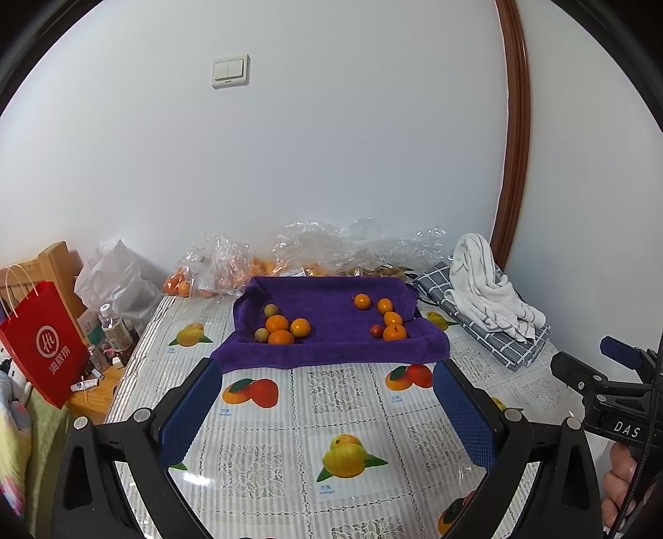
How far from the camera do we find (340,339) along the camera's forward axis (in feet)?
1.442

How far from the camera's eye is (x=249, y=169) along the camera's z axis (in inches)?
21.05

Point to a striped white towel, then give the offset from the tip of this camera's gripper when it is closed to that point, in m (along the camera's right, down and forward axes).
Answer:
(485,286), offset (0.322, -0.038, 0.322)

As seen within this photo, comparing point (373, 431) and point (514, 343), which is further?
point (514, 343)

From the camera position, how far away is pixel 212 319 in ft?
1.544

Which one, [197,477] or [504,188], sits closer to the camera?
[197,477]

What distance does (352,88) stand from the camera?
0.457 metres

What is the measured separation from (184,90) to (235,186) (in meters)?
0.303

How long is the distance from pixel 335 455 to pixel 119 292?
23.50 inches

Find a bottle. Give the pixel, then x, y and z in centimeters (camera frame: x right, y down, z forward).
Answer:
(114, 328), at (-47.8, 9.0, 41.8)

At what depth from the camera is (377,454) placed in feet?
0.869

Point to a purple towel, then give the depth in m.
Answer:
[327,307], 0.520 m

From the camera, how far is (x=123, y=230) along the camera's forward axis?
21.65 inches

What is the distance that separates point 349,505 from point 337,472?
47 mm

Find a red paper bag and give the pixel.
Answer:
(42,344)

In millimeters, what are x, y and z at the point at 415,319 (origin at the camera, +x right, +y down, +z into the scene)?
(169, 60, 467)

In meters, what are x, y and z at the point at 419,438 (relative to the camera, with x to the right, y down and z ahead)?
(0.121, 0.200, 0.280)

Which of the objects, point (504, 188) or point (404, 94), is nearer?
point (404, 94)

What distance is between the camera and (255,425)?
0.293m

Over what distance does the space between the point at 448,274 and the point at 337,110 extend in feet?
1.555

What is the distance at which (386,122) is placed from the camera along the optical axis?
1.668 ft
